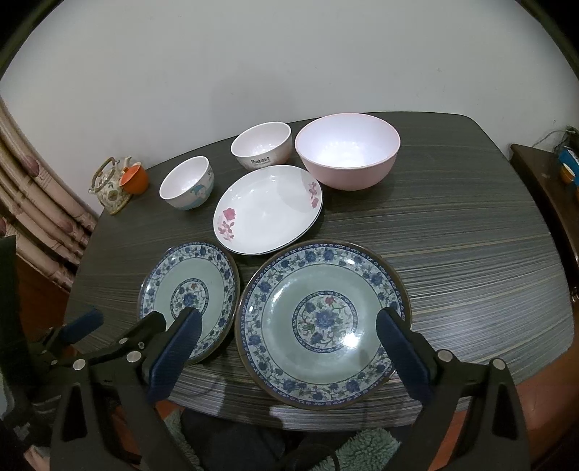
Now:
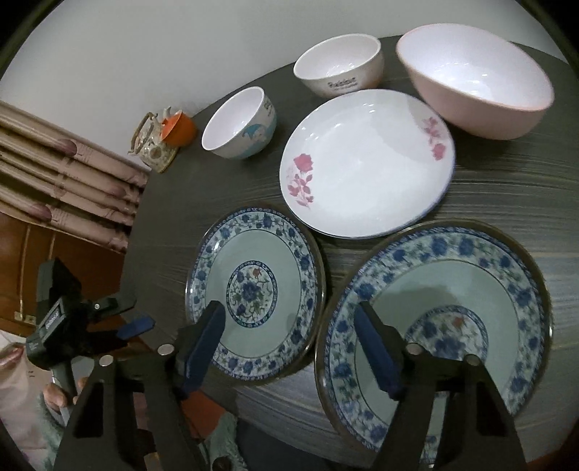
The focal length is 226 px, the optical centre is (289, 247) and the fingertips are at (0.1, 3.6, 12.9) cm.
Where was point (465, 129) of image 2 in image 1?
[334, 187]
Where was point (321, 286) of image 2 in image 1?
[237, 287]
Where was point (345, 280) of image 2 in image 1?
[251, 280]
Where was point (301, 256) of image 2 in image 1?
[225, 271]
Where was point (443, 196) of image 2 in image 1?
[315, 229]
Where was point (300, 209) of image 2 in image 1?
[225, 241]
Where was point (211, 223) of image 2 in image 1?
[160, 254]
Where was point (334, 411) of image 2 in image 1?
[252, 369]
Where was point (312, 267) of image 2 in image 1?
[231, 275]
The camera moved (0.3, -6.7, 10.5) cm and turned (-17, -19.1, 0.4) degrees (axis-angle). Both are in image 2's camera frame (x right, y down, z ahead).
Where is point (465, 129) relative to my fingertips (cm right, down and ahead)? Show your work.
Match in image 1: (334, 187)
Lens distortion: too large to triangulate
Depth ~ 12.8 cm
Right of the camera ~ 15.0 cm
Down from the camera ~ -10.0 cm
From the fingertips = (right, down, depth) - fingertips = (15.0, -10.0, 12.8) - (0.1, 3.6, 12.9) = (14.9, -13.6, -0.1) cm
Between the fingers? no
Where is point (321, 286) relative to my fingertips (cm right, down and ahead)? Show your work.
Match in image 1: (237, 287)
Lens distortion: small
With the camera's turn undone = (237, 287) rotated by (17, 19.1, -0.4) degrees = (314, 219)
Shift in y = 219 - 286 = -67 px
Pixels from centre = 219 - 247 = -28 px
Depth = (focal length * move down - pixels from centre * move ahead) / shift = (226 * (-6.7) - (-28) * 10.5) / (-67) = (-1514.2 - (-294)) / (-67) = -1220.2 / (-67) = 18.2 cm
Right of the camera = (x - centre x) * depth / focal length = (321 - 289) * 18.2 / 226 = 2.6 cm
Down from the camera = (y - centre y) * depth / focal length = (286 - 247) * 18.2 / 226 = 3.1 cm
From the fingertips = (right, down, depth) - fingertips = (2.6, 3.1, 18.2) - (0.1, 3.6, 12.9) = (2.5, -0.5, 5.3) cm
Between the fingers? no
